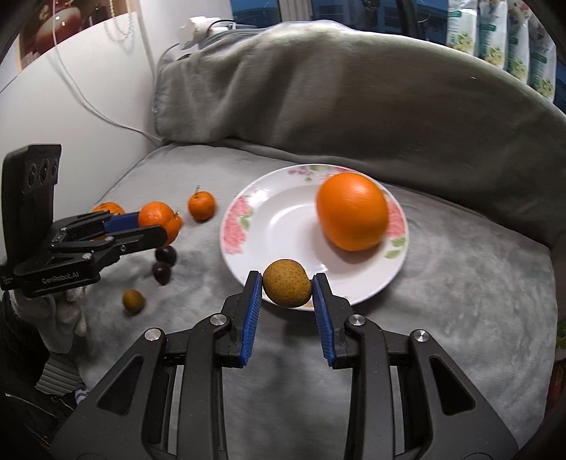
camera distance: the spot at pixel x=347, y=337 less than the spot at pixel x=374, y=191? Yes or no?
yes
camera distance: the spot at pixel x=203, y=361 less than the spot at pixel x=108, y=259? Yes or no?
yes
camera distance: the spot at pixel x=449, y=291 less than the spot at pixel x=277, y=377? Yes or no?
no
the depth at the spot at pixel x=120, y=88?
about 0.305 meters
